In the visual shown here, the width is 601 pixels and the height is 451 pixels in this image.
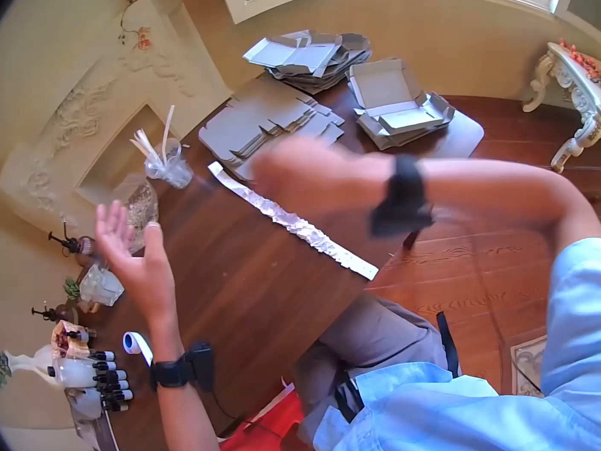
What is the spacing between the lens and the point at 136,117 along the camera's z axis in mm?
1035

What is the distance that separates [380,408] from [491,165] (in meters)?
0.354

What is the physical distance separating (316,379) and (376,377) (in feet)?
0.472

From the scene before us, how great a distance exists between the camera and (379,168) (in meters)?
0.241

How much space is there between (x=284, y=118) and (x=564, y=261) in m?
0.538

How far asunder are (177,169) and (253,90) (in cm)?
27.3

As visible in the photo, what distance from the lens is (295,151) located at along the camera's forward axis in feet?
0.839

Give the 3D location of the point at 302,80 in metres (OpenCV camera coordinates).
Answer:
(-0.008, -0.341, 0.559)

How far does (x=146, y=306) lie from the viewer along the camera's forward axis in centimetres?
25.8

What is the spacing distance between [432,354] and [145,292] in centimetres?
47.9

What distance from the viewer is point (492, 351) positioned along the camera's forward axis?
34.32 inches

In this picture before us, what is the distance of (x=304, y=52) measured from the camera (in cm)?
58.2

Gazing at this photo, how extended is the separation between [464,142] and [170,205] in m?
0.668

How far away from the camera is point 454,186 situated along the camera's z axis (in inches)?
8.06

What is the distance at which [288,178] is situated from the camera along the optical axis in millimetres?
266

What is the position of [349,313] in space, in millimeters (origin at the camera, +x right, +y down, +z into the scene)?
(90, 169, 482)

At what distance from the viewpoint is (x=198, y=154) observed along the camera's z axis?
1.983ft

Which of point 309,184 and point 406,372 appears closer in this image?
point 309,184

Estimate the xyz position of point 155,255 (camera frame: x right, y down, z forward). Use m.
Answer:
(-0.169, 0.033, 0.269)
